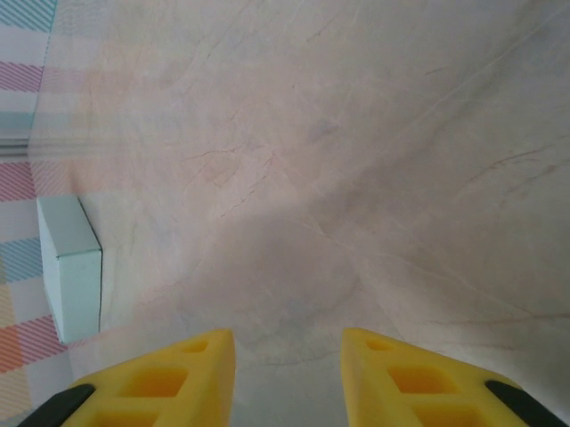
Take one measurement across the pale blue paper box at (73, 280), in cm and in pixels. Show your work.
Real span ≈ 18.0 cm
Edge pixels: (65, 195), (79, 339)
Span in the image = √((79 − 65)² + (339 − 195)²) = 145 px
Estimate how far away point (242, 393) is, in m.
0.19
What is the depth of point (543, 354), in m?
0.08
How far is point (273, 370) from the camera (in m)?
0.16
